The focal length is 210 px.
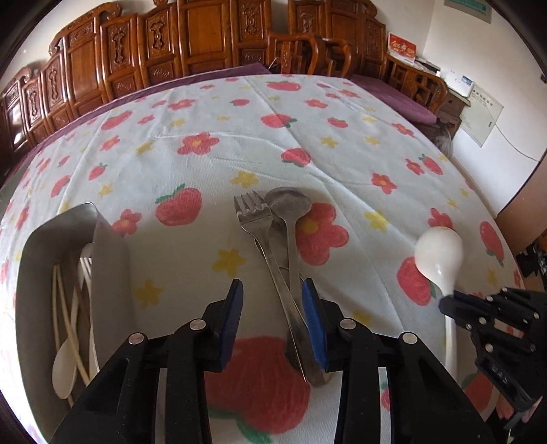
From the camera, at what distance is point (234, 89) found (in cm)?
36.5

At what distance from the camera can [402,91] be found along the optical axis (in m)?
0.895

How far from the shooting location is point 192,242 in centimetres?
16.8

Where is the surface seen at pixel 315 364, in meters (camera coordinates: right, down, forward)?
(0.029, 0.091, 0.122)

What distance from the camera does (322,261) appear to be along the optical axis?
0.546ft

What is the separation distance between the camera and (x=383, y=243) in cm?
17.9

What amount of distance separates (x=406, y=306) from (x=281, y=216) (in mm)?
135

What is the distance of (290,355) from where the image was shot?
126 millimetres

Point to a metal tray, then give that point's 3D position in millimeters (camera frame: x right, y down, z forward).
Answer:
[109, 260], at (-118, 20, 118)

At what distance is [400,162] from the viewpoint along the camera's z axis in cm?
25.7

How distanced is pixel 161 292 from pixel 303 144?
0.233 m

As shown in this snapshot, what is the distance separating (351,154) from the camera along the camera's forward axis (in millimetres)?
251

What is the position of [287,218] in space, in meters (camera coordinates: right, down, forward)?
(0.011, -0.012, 0.175)

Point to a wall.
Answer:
(506, 102)

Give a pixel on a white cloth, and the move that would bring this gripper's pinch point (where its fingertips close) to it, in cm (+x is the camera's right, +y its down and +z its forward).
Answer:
[239,143], offset (-4.2, -14.6, 11.6)

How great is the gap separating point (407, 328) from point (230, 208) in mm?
189

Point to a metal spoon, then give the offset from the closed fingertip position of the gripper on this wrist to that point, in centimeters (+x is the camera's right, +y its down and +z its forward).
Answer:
(291,212), offset (1.5, -5.2, 4.9)

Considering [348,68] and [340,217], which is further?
[348,68]

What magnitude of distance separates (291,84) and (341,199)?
370 millimetres

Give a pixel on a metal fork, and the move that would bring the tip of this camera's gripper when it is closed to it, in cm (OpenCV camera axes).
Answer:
(260, 232), offset (-1.0, -3.5, 3.2)

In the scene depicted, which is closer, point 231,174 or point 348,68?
point 231,174

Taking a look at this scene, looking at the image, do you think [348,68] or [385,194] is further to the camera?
[348,68]
